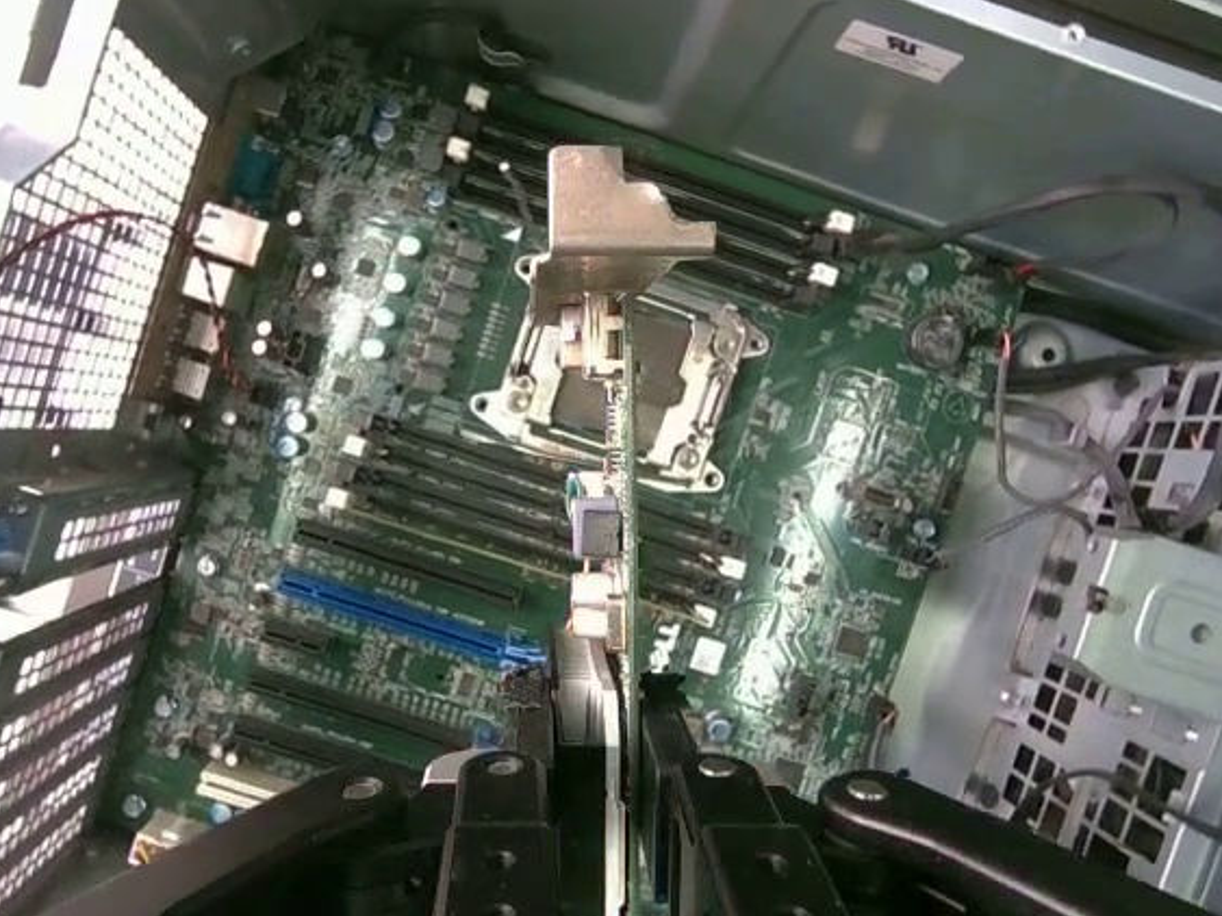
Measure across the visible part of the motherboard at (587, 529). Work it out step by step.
Actual span ≈ 29.5 cm
Edge pixels: (180, 416), (912, 619)
Apparent span = √((912 - 180)² + (619 - 416)²) = 760 px
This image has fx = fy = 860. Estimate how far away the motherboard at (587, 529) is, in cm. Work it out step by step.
Depth = focal length × actual span / apparent span = 860 × 29.5 / 760 = 33.4 cm
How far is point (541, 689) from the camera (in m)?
0.144
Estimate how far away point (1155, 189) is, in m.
0.240
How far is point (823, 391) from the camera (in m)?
0.333
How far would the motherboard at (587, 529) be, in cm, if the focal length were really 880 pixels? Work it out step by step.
Depth = focal length × actual span / apparent span = 880 × 29.5 / 760 = 34.2 cm
